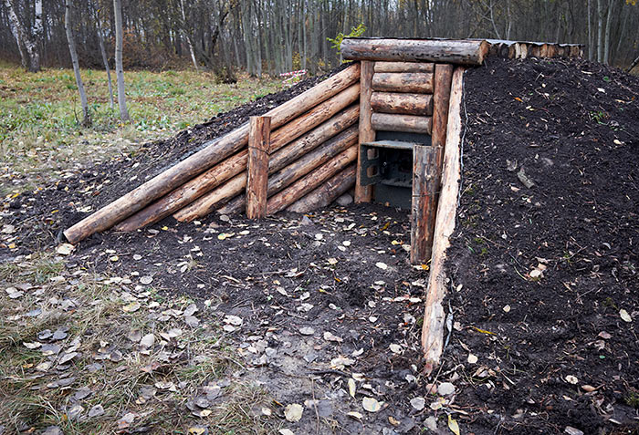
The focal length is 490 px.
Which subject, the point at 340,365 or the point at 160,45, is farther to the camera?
the point at 160,45

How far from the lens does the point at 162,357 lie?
3.11 m

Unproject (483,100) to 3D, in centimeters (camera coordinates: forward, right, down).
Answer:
(491, 163, -116)

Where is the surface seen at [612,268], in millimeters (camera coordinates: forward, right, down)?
(3422, 2023, 353)

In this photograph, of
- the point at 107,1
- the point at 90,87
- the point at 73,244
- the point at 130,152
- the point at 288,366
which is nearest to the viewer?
the point at 288,366

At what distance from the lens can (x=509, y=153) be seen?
437cm

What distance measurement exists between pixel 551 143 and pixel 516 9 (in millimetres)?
22200

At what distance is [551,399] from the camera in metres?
2.72

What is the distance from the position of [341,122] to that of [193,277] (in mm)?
2670

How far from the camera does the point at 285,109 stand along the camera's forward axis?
5336 mm

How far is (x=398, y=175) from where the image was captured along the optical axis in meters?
5.89

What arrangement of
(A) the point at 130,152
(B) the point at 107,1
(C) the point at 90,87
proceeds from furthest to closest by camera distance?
(B) the point at 107,1 > (C) the point at 90,87 > (A) the point at 130,152

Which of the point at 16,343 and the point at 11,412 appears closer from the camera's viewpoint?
the point at 11,412

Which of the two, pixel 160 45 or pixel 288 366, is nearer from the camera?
pixel 288 366

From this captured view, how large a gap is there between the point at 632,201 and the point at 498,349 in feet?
6.17

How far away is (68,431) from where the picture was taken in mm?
2486

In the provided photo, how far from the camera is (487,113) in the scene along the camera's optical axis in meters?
4.81

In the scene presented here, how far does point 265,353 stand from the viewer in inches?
127

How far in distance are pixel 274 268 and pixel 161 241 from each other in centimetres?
116

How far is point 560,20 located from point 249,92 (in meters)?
12.3

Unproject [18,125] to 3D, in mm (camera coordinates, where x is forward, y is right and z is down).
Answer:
(9047, -5497, -1685)

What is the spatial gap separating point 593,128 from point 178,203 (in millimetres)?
4020

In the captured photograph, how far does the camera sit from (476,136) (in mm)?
4598
